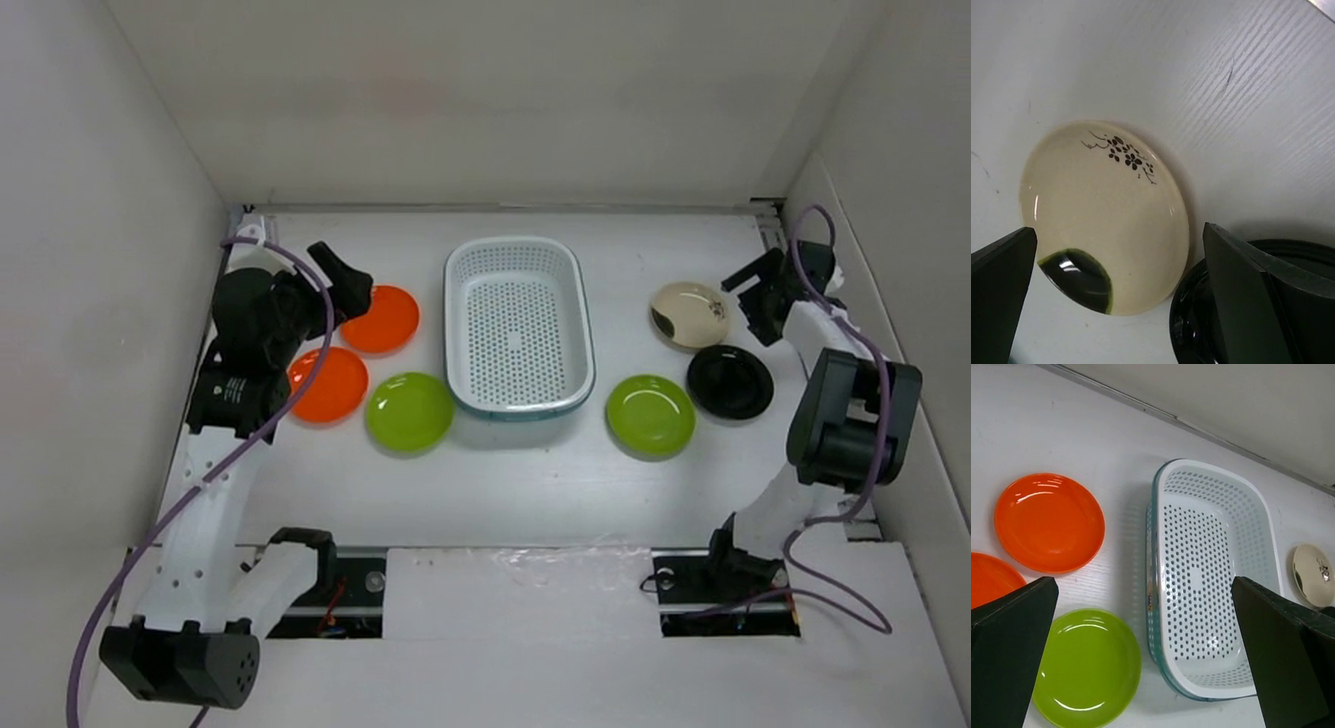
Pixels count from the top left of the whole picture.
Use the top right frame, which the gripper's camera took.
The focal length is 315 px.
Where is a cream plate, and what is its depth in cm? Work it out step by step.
Position in the image: (1105, 213)
Edges: (1074, 123), (1137, 313)
Span in pixels = √((1137 - 1074)² + (313 - 123)²) = 200 px
True span ≈ 15.1 cm
Distance from the camera = focal length · true span / span in pixels = 315 · 15.1 / 200 = 23.8 cm
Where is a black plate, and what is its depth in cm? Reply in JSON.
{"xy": [1192, 333], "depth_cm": 22.0}
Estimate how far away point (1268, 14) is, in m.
0.165
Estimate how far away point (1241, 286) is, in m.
0.099
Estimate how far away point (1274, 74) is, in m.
0.171
